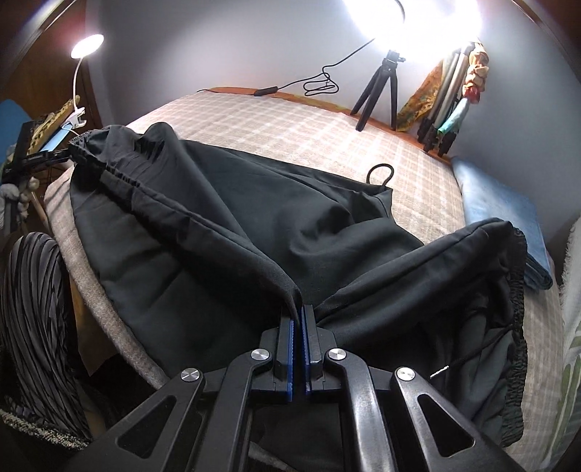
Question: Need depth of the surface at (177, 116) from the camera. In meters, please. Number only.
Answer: 0.393

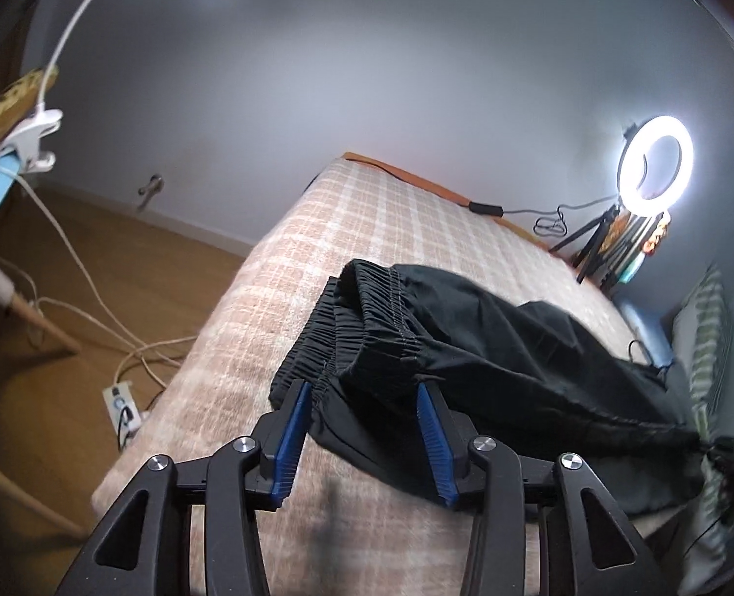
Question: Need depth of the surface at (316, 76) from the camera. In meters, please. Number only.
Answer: 0.454

